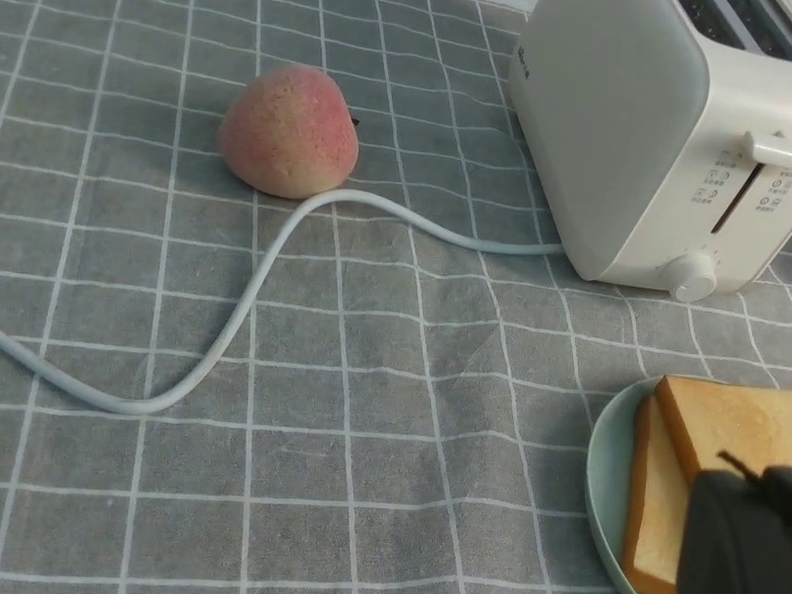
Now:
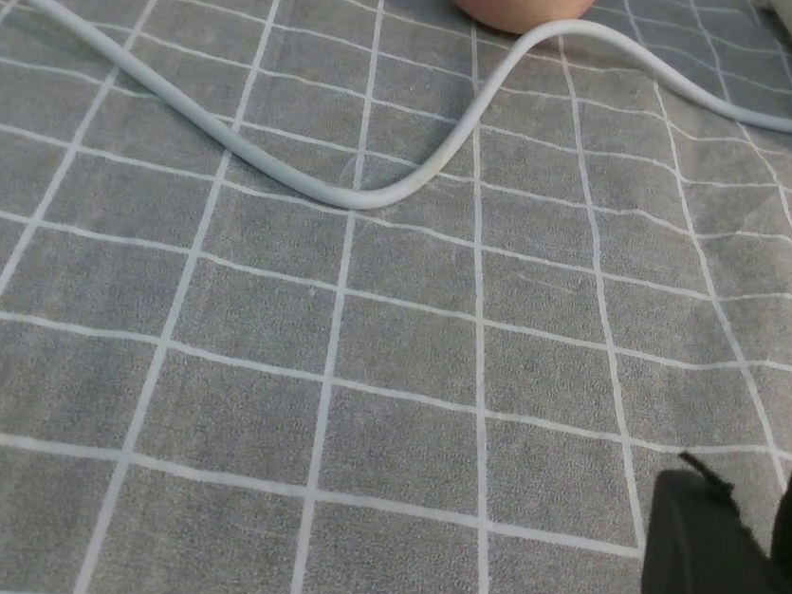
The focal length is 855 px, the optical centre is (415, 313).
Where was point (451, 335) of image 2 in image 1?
[222, 519]
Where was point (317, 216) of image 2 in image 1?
[114, 425]
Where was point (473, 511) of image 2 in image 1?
out of view
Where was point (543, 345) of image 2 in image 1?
[296, 510]
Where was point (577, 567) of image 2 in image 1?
out of view
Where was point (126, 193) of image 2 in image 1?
out of view
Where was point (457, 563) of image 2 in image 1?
out of view
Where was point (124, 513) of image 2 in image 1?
out of view
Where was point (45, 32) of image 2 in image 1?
out of view
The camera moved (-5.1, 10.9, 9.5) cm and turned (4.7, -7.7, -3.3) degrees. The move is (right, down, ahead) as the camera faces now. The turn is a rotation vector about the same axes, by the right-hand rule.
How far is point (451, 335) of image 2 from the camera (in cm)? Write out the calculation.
In image 1: (222, 519)
Lens distortion: small
With the camera's turn undone = (222, 519) rotated by (-4.7, 7.7, 3.3) degrees = (323, 581)
Disparity in y = 581 − 335 = 246 px
Pixels from centre = 581 − 313 = 268 px
Depth = (focal length × move down − pixels from centre × move ahead) / disparity = (855 × 10.9 − 268 × 9.5) / 246 = (9319.5 − 2546) / 246 = 6773.5 / 246 = 27.5 cm
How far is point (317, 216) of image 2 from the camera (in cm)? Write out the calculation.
In image 1: (114, 425)
Lens distortion: small
With the camera's turn undone = (114, 425) rotated by (-4.7, 7.7, 3.3) degrees = (227, 478)
Disparity in y = 478 − 216 = 262 px
Pixels from centre = 478 − 313 = 165 px
Depth = (focal length × move down − pixels from centre × move ahead) / disparity = (855 × 10.9 − 165 × 9.5) / 262 = (9319.5 − 1567.5) / 262 = 7752 / 262 = 29.6 cm
